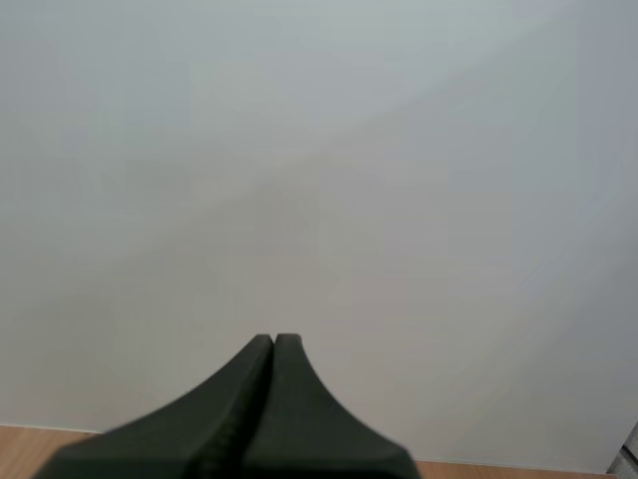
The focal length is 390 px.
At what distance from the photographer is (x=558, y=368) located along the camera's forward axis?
394 mm

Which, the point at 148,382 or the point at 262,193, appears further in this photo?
the point at 148,382

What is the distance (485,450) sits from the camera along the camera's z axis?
0.438m

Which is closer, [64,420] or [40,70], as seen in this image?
[40,70]

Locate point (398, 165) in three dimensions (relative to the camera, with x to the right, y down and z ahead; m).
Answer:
(0.062, -0.058, 0.307)

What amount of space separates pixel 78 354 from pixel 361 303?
27.6cm

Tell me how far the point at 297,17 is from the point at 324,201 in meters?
0.132

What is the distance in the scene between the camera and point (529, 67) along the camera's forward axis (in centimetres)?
28.2

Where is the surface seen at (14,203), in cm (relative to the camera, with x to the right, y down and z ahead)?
(-24.3, -2.9, 31.1)

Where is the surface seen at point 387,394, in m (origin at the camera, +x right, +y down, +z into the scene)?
(0.071, 0.161, 0.402)

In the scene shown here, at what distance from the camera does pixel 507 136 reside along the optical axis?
0.988 ft

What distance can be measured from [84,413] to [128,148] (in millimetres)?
291

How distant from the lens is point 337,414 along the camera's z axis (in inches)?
2.65

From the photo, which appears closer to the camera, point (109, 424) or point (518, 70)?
point (518, 70)

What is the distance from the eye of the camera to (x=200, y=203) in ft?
1.033

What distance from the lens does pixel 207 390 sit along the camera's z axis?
2.99 inches

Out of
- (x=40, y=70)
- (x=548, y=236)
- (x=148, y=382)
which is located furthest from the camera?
(x=148, y=382)

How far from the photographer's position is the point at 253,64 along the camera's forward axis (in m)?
0.276

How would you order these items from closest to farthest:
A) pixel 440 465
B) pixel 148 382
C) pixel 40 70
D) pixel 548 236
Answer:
pixel 40 70 → pixel 548 236 → pixel 148 382 → pixel 440 465

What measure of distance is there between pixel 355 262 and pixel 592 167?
20.6cm

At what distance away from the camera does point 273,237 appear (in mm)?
329

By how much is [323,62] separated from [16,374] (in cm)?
40.9

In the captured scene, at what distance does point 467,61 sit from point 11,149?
34.4cm
